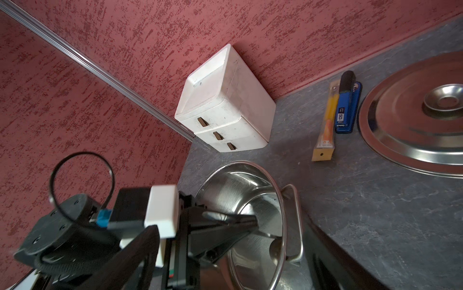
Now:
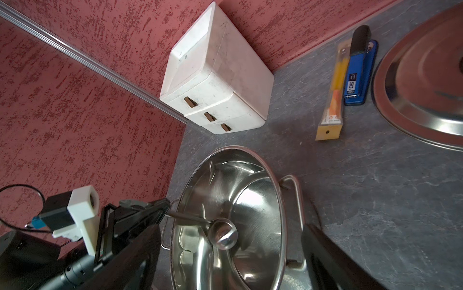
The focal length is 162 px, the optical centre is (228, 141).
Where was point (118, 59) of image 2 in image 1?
[138, 81]
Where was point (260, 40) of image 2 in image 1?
[265, 74]
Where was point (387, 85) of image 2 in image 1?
[369, 118]
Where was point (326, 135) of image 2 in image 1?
[320, 157]
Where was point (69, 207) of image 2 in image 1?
moved
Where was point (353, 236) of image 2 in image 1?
[344, 245]
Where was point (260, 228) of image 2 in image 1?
[261, 239]
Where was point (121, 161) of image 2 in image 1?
[130, 172]
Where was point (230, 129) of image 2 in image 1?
[235, 148]
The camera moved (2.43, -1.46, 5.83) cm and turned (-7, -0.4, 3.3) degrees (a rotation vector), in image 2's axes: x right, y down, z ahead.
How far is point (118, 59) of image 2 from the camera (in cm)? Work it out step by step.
In image 1: (138, 81)
Lens distortion: small, but non-square pixels can throw off triangulation
Depth ≈ 68.2 cm
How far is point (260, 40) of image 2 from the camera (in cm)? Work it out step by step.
In image 1: (265, 74)
Lens distortion: small, but non-square pixels can throw off triangulation
Depth ≈ 52.3 cm
